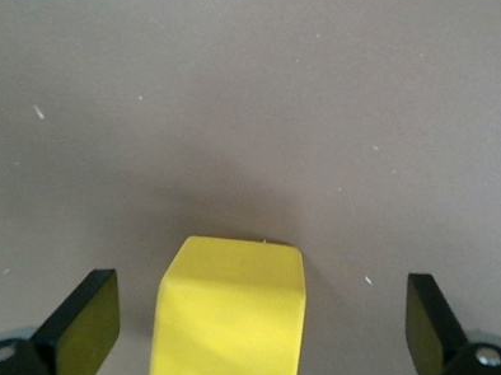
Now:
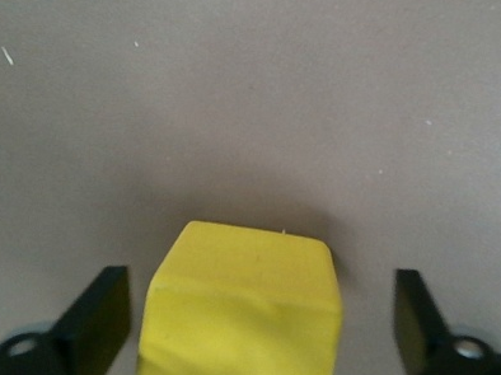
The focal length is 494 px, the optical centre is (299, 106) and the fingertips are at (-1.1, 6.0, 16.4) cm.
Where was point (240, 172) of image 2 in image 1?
[227, 195]
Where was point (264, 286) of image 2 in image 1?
[245, 282]
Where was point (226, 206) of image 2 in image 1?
[217, 223]
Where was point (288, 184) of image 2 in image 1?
[265, 203]
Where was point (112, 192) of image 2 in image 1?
[125, 216]
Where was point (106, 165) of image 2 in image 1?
[120, 195]
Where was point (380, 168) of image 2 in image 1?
[339, 186]
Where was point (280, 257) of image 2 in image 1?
[259, 261]
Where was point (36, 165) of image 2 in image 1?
[64, 197]
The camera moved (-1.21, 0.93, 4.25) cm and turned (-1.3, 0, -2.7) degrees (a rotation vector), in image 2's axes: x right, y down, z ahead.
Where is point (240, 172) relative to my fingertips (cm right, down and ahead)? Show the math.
In image 1: (227, 195)
Lens distortion: small
Without the rotation = (227, 195) rotated by (1.3, 0, 2.7) degrees = (223, 180)
Shift in x = 223 - 240 = -17 px
Pixels from centre = 223 - 299 = -76 px
Depth = (focal length * move right - pixels from centre * move ahead) / shift = (494 * (-1.21) - (-76) * 4.25) / (-17) = (-597.74 - (-323)) / (-17) = -274.74 / (-17) = 16.2 cm
Right of the camera = (x - centre x) * depth / focal length = (240 - 299) * 16.2 / 494 = -1.9 cm
Down from the camera = (y - centre y) * depth / focal length = (172 - 106) * 16.2 / 494 = 2.2 cm
Offset = (right, down, depth) - fingertips = (-1.9, 2.2, 16.2) - (-1.1, 6.0, 16.4) = (-0.8, -3.8, -0.2) cm
If I closed now, would that point be between the fingertips? no
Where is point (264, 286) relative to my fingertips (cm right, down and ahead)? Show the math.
In image 1: (245, 282)
Lens distortion: small
Without the rotation = (245, 282) rotated by (1.3, 0, 2.7) degrees = (238, 267)
Shift in x = 238 - 264 = -26 px
Pixels from centre = 238 - 299 = -61 px
Depth = (focal length * move right - pixels from centre * move ahead) / shift = (494 * (-1.21) - (-61) * 4.25) / (-26) = (-597.74 - (-259.25)) / (-26) = -338.49 / (-26) = 13.0 cm
Right of the camera = (x - centre x) * depth / focal length = (264 - 299) * 13.0 / 494 = -0.9 cm
Down from the camera = (y - centre y) * depth / focal length = (286 - 106) * 13.0 / 494 = 4.7 cm
Offset = (right, down, depth) - fingertips = (-0.9, 4.7, 13.0) - (-1.1, 6.0, 16.4) = (0.2, -1.3, -3.4) cm
If I closed now, would that point be between the fingertips? maybe
